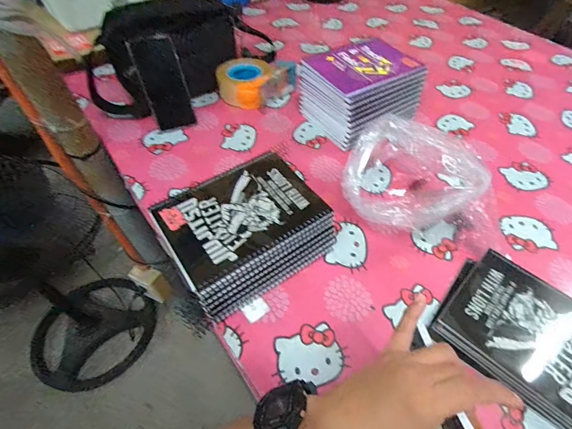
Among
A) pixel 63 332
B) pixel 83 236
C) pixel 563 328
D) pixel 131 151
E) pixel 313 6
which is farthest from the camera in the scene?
pixel 63 332

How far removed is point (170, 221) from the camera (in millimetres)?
431

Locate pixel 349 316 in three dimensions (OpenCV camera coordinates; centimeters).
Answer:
(8.6, 13.7, 42.8)

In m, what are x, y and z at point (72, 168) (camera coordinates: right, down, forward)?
(-0.402, -0.088, 0.664)

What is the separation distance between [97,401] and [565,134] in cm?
158.4

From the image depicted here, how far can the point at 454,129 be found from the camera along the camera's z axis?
661 mm

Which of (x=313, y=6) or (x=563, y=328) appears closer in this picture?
(x=563, y=328)

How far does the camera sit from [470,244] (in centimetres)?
48.0

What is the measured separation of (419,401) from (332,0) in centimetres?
128.2

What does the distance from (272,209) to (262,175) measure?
6.5 centimetres

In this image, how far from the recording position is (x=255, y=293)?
43.5cm

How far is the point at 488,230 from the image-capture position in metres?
0.493

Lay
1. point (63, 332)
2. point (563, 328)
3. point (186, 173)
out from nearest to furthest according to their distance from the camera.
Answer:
point (563, 328), point (186, 173), point (63, 332)

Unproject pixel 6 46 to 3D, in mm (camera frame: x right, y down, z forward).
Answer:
(-400, -244, 514)

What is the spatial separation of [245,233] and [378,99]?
0.355 meters

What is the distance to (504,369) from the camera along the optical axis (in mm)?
352

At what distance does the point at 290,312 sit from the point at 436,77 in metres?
0.697

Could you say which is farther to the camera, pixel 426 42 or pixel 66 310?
pixel 66 310

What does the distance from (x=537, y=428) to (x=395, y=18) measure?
1119mm

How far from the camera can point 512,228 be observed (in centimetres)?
49.7

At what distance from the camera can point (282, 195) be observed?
0.456 m

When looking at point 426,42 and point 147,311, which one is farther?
point 147,311

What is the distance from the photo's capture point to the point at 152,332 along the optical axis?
49.11 inches
